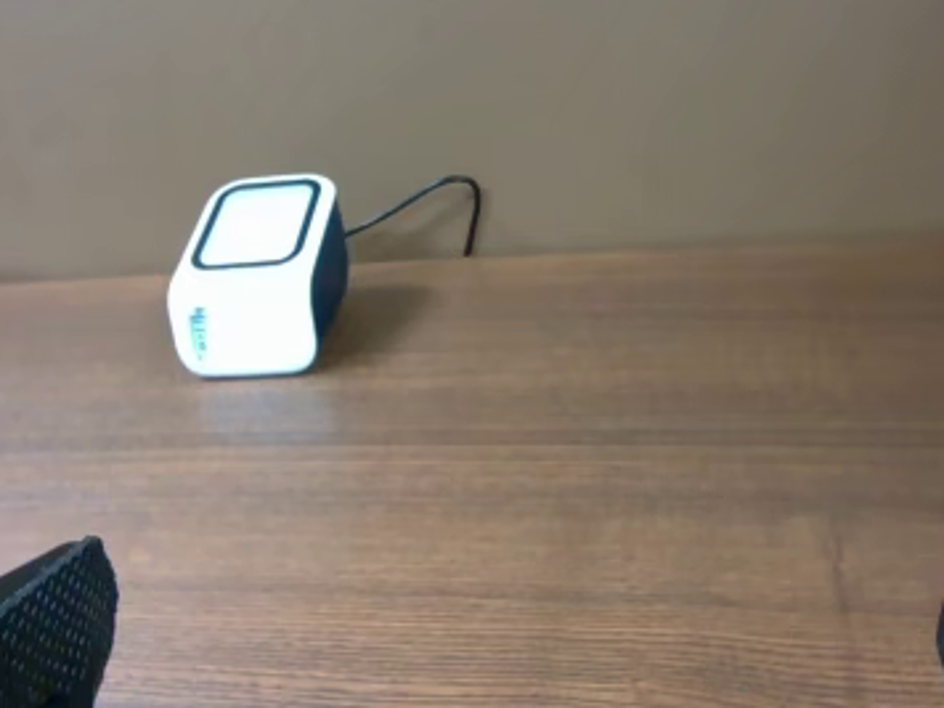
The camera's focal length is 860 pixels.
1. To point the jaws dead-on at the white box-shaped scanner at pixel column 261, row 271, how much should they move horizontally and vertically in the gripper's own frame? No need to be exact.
left by 6 inches, then down by 5 inches
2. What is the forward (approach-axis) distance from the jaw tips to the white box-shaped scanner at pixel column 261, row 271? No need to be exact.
15 inches
